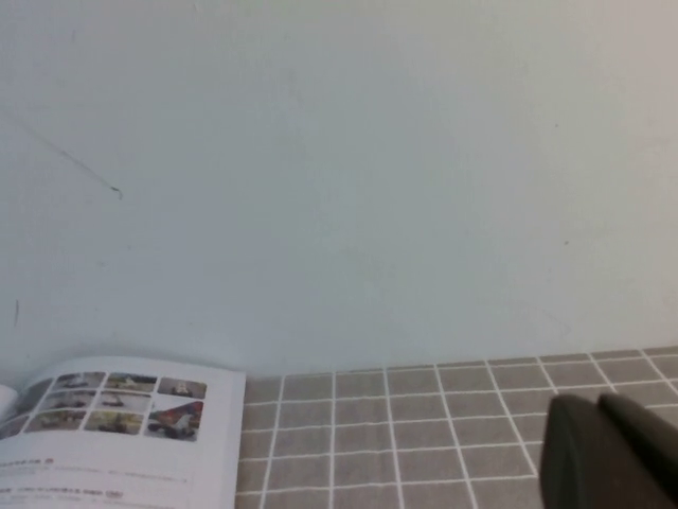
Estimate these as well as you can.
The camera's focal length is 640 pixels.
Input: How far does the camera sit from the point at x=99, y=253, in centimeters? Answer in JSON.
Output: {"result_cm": 56.2}
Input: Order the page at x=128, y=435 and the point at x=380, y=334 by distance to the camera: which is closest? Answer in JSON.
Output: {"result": "page at x=128, y=435"}
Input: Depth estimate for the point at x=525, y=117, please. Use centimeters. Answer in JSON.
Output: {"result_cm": 51.7}
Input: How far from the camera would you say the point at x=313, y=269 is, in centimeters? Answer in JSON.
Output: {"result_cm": 57.1}
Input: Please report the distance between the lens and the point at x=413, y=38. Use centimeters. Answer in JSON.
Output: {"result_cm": 48.8}
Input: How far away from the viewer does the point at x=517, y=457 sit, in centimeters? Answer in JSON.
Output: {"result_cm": 47.7}
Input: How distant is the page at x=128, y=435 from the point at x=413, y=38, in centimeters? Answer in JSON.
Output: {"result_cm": 36.7}
